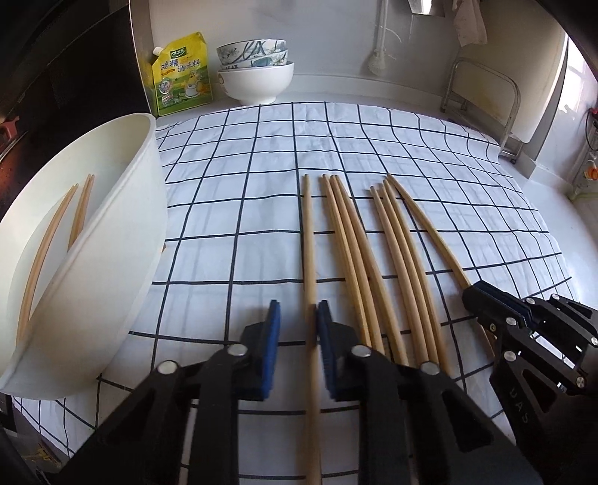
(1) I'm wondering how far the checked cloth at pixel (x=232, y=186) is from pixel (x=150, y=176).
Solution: 0.090 metres
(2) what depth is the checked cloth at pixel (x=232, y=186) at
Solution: 0.197 metres
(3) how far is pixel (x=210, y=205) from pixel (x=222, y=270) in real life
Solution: 0.069 metres
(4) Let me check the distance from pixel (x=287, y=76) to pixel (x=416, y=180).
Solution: 0.276 metres
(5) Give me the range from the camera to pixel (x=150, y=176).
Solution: 0.112 metres
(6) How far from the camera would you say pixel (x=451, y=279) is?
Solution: 0.142 metres
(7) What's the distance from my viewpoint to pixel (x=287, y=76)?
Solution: 0.301 metres
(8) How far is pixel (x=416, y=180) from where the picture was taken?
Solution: 0.212 metres
